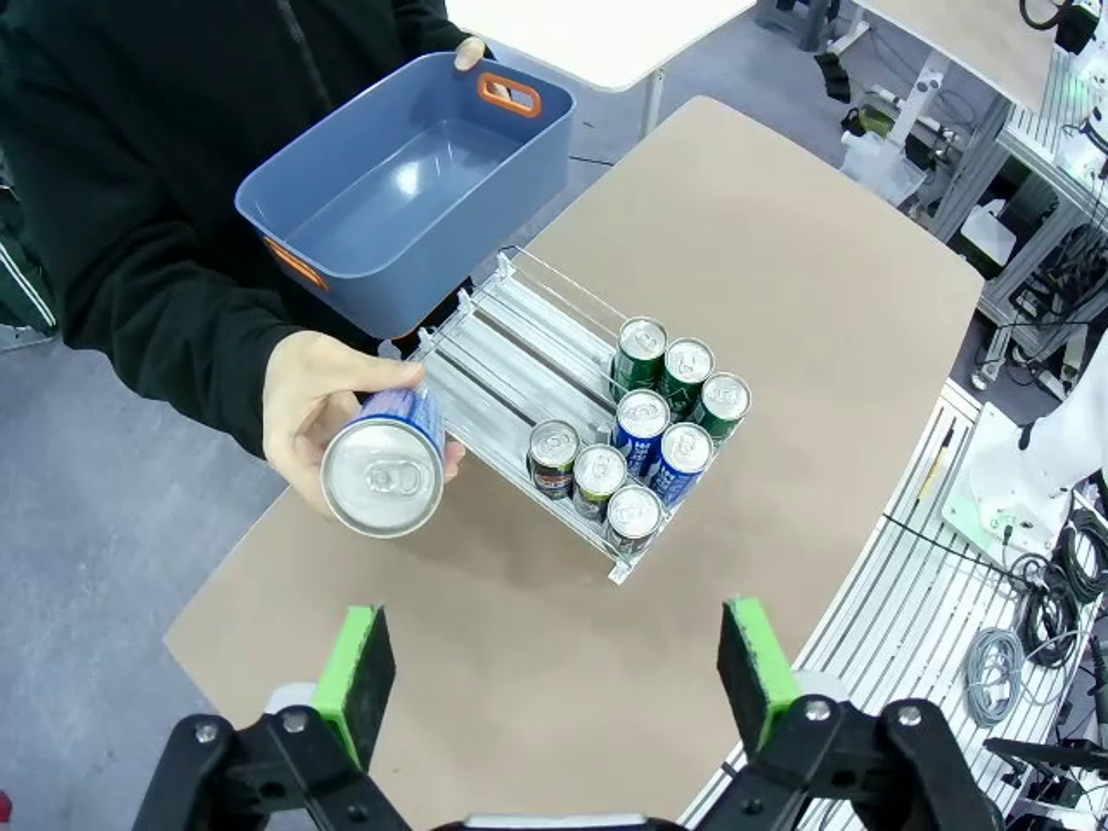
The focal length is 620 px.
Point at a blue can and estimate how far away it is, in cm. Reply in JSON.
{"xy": [686, 442], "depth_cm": 58.9}
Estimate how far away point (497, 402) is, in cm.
75.4
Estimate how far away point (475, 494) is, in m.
0.716
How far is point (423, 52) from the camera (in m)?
0.614
